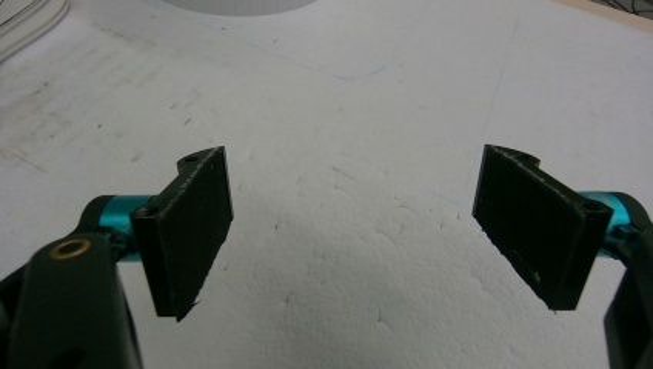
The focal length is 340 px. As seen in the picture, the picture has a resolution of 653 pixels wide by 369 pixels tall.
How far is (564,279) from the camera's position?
7.5 cm

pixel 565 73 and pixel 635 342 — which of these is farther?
pixel 565 73

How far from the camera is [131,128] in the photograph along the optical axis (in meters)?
0.174

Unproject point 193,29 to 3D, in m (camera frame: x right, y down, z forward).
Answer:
(-0.090, -0.104, 0.225)

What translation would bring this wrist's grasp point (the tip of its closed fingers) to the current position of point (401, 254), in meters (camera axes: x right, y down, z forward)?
(0.024, 0.024, 0.034)

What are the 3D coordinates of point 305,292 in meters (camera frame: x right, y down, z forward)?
(-0.008, 0.044, 0.134)

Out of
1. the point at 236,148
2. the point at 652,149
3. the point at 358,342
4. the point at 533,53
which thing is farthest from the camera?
the point at 533,53

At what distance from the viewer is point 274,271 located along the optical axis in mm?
138

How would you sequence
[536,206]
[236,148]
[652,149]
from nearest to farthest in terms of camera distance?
[536,206] < [236,148] < [652,149]

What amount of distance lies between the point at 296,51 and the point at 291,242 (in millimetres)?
135

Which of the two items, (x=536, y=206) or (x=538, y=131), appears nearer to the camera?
(x=536, y=206)

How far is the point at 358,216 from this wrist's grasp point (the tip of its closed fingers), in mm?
45

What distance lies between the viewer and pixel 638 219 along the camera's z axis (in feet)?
0.250

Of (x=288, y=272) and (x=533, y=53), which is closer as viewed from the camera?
(x=288, y=272)

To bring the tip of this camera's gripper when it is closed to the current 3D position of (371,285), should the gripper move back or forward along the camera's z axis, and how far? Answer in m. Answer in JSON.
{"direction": "forward", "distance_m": 0.026}

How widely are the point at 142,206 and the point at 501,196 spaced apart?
9.3 centimetres

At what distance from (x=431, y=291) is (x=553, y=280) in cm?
6.5

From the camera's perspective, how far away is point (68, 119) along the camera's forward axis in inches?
6.85

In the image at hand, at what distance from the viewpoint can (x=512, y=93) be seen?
21.4cm

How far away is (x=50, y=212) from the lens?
145 millimetres

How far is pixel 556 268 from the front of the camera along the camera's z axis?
0.076 m

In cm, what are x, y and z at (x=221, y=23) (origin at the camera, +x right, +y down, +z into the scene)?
(-7.3, -11.1, 23.1)

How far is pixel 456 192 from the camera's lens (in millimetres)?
167

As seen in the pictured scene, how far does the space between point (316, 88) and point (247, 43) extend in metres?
0.061

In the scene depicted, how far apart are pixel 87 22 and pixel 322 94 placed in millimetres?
167

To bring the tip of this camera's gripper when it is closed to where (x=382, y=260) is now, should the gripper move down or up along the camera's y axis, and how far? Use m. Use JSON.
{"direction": "down", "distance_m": 0.027}

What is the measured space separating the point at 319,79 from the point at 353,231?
0.104m
